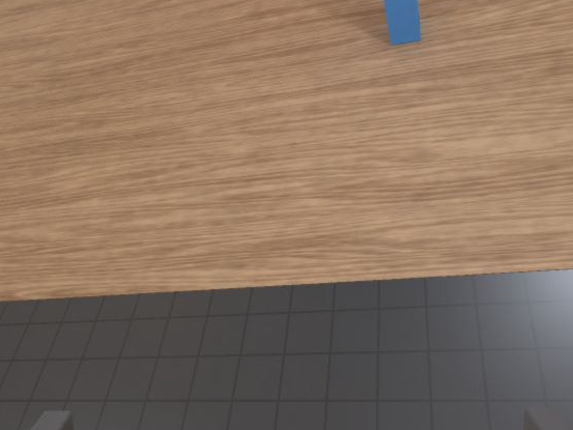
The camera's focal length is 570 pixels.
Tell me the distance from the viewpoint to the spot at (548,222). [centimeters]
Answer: ~129.5 centimeters
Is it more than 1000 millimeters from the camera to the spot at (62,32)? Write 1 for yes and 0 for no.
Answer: 1
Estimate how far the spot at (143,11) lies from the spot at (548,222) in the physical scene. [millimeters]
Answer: ~2008 millimeters
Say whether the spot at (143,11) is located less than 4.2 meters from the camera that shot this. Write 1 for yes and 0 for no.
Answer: 1
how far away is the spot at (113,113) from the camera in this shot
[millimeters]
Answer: ~2094 millimeters
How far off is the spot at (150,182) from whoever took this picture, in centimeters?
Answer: ~178.1 centimeters
